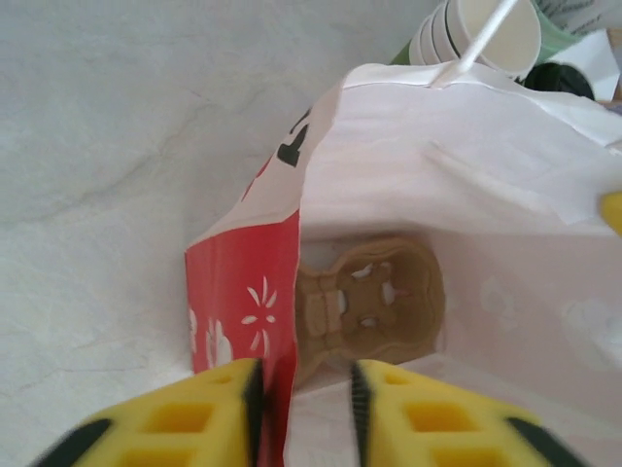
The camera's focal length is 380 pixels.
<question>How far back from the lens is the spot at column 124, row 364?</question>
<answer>12.0 inches</answer>
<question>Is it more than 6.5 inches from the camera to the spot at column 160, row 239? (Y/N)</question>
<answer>Y</answer>
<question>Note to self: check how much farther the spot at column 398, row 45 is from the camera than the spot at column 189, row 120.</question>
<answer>4.3 inches</answer>
